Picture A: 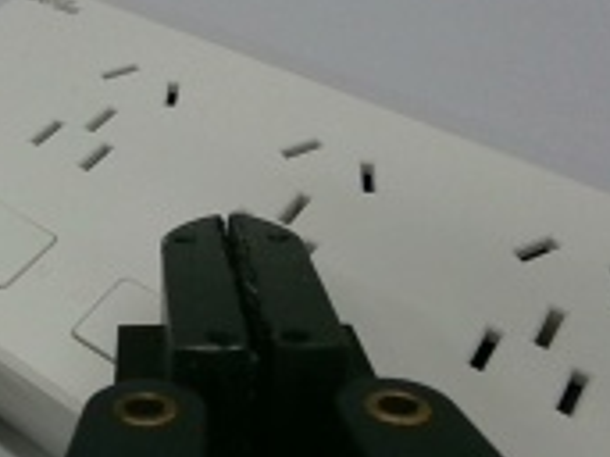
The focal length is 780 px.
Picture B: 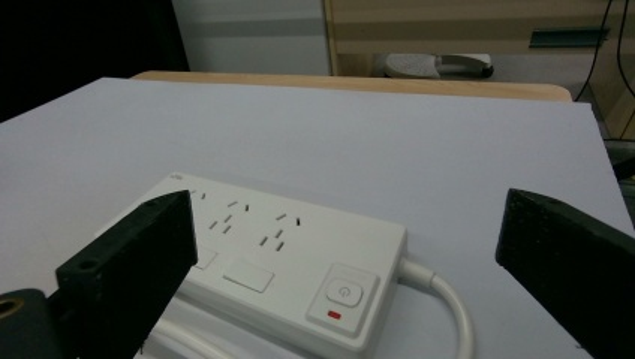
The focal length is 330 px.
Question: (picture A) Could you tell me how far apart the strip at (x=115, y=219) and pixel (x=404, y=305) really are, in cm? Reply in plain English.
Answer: 4.9 cm

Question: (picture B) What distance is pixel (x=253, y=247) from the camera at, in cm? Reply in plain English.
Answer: I'd estimate 20.7 cm.

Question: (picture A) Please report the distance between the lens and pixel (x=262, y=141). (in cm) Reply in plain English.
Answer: I'd estimate 14.6 cm.

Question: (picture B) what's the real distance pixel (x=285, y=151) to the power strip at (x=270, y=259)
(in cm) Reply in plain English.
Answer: About 16.1 cm apart.

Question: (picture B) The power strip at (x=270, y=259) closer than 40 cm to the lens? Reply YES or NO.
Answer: YES

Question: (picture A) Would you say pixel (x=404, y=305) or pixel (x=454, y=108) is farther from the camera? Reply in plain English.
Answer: Pixel (x=454, y=108), by depth.

